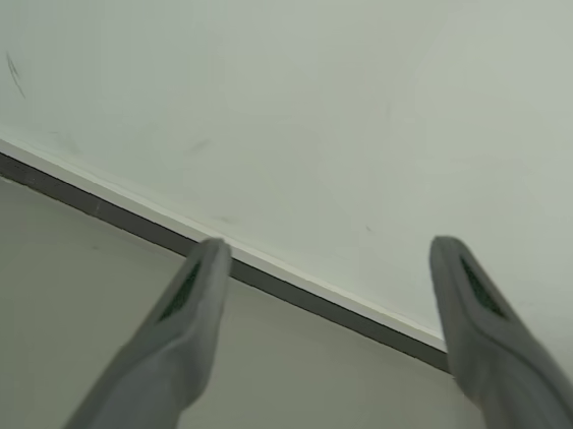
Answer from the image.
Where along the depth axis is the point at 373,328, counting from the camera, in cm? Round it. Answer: The point at 373,328 sits about 86 centimetres away.
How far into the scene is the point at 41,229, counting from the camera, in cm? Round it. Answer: The point at 41,229 sits about 75 centimetres away.
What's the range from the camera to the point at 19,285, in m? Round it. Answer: I'd say 0.67 metres.
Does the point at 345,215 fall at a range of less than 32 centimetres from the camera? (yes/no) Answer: no
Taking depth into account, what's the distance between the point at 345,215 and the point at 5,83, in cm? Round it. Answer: Straight line: 52 centimetres.
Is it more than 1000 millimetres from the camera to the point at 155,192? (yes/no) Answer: no
